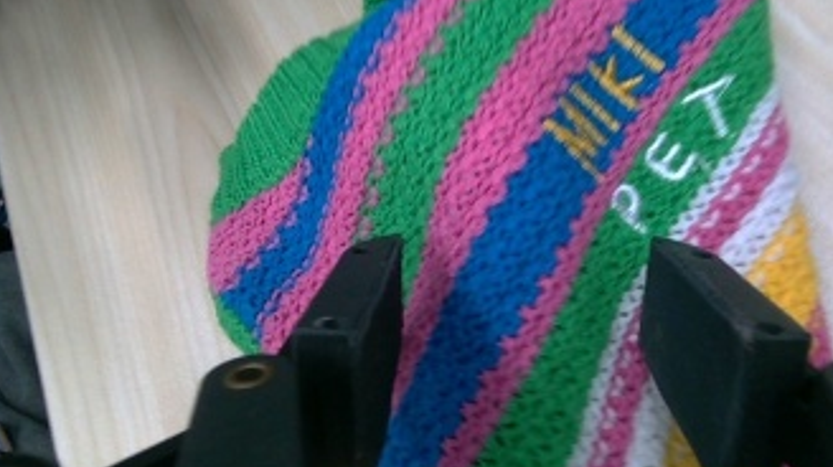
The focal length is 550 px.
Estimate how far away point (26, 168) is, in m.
0.19
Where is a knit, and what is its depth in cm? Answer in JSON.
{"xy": [534, 123], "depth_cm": 12.9}
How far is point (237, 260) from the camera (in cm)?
13.3
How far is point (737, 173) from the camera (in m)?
0.10
